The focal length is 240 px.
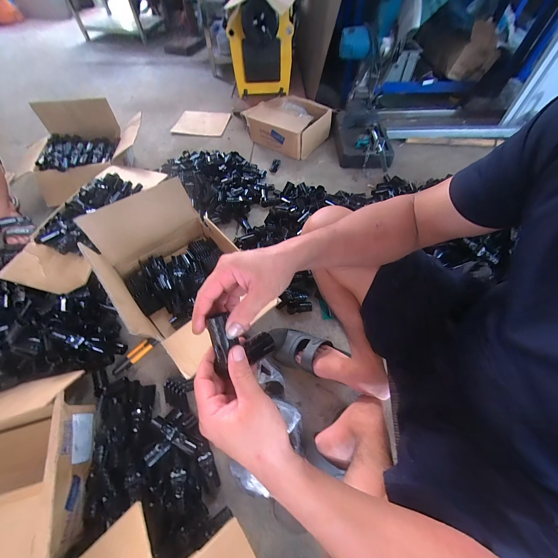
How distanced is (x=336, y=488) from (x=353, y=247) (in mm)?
287

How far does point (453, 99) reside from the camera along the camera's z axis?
1.653 metres

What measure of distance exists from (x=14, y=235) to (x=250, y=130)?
1205 millimetres

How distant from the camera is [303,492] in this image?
0.234 meters

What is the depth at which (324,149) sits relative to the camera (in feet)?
4.359

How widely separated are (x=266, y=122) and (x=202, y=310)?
125.1 cm

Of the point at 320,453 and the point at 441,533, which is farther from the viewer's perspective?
the point at 320,453

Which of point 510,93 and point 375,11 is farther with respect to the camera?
point 510,93

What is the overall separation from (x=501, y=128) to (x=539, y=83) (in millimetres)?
239

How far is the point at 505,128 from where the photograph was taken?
1449mm

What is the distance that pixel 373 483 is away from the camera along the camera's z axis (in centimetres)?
37.5

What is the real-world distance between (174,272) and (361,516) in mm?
730

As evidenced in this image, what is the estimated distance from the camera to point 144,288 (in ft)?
2.432

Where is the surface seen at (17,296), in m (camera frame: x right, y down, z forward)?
(-0.789, 0.054, 0.731)

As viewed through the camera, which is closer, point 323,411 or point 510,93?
point 323,411

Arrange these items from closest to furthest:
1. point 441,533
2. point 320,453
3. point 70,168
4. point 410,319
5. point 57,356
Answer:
point 441,533 < point 410,319 < point 320,453 < point 57,356 < point 70,168

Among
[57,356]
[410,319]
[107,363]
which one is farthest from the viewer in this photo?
[107,363]

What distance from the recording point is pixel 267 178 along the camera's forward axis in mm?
1176

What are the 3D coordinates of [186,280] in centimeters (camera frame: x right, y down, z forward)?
(-29.8, 0.4, 78.4)

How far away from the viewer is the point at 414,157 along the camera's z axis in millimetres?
1277

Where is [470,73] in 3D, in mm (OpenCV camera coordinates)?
(1286, -1377, 1629)

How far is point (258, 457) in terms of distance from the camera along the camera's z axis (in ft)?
0.784

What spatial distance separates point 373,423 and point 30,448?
2.635ft
